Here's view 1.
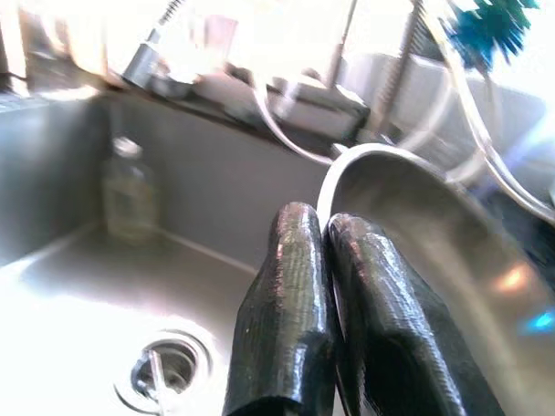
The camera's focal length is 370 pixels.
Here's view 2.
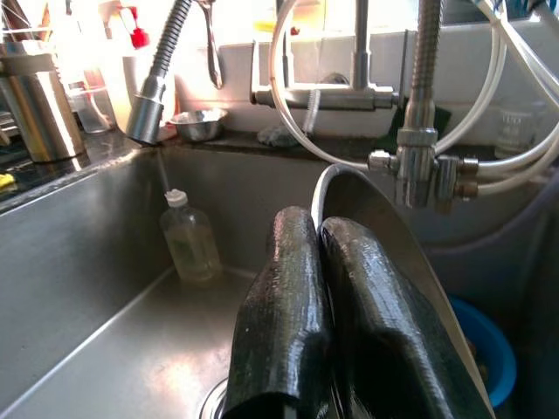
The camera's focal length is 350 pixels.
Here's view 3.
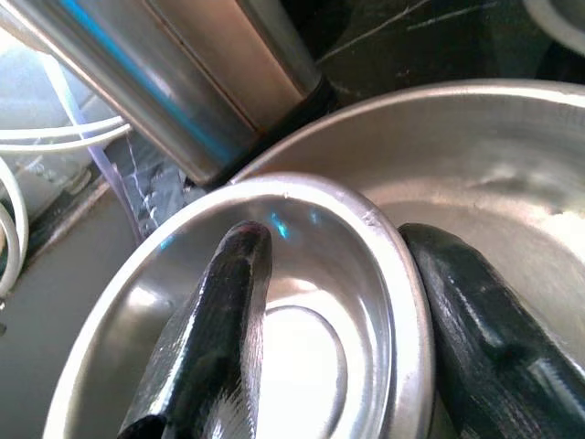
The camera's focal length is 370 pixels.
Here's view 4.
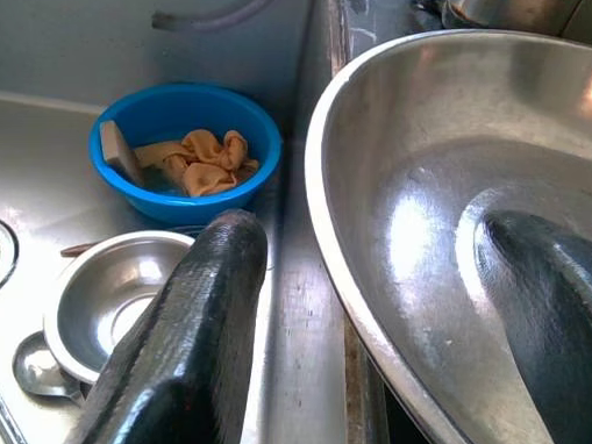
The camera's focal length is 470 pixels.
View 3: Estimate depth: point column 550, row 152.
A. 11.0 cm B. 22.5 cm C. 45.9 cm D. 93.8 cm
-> A
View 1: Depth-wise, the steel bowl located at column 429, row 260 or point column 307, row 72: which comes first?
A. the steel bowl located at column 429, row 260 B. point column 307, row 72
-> A
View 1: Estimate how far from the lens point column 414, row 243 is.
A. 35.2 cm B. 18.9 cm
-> B
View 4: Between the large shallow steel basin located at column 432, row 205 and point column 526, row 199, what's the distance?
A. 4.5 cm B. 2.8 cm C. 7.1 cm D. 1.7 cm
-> A
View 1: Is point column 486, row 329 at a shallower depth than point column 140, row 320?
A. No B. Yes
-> B
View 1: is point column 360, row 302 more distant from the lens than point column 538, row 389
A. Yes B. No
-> B
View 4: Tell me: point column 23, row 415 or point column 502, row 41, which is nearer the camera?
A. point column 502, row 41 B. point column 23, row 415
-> A
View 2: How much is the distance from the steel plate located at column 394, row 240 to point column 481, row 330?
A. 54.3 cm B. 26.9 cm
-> B
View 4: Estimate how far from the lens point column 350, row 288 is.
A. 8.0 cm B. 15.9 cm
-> A
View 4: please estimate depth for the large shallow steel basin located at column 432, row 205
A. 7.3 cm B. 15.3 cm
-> B
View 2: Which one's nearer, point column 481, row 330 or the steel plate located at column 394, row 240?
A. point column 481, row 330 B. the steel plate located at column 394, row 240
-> B
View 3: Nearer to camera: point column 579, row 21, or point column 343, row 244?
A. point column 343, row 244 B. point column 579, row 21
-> A
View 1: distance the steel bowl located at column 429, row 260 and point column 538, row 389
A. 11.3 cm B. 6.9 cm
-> B
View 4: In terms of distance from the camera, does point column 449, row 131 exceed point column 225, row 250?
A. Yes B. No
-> A
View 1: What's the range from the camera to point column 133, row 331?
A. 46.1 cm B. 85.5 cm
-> A
